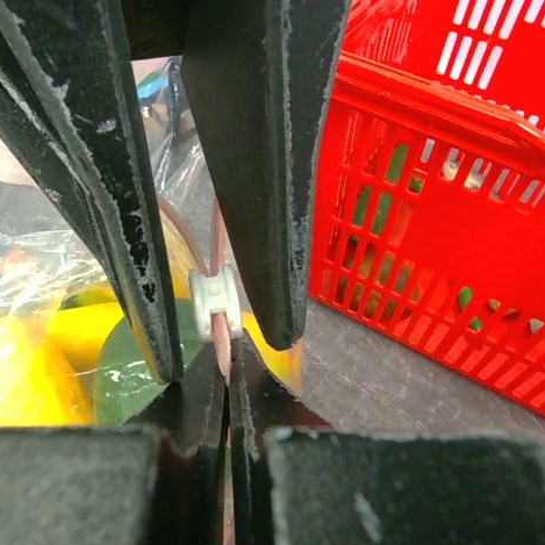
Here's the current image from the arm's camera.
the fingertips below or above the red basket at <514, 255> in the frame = below
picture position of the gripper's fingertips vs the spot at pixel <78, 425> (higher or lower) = higher
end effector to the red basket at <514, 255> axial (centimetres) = 12
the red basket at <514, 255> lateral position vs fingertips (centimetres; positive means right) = 17
